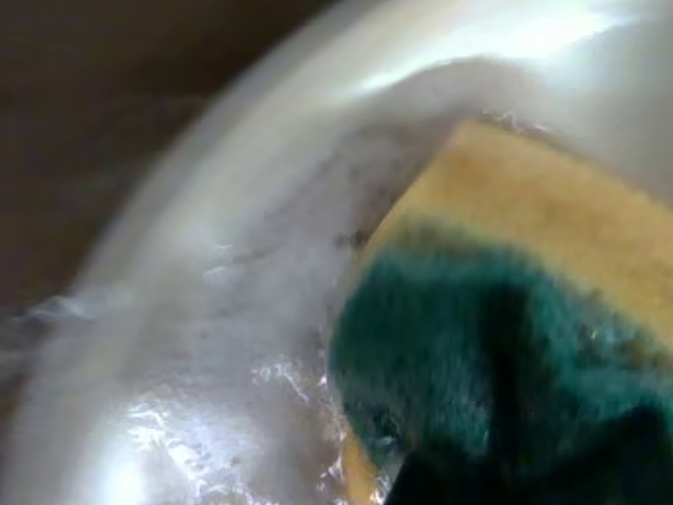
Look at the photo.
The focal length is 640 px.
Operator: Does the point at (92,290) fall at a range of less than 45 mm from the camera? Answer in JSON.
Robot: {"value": false}
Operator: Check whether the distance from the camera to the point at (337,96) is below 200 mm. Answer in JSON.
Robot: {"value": true}
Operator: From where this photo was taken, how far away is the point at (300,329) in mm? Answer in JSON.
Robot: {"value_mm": 101}
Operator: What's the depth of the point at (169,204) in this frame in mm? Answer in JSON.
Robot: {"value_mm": 95}
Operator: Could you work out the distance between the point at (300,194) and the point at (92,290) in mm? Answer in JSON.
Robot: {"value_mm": 32}
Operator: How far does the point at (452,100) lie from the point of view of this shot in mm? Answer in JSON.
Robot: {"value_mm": 95}
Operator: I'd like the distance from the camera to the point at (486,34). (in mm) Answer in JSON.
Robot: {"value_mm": 92}
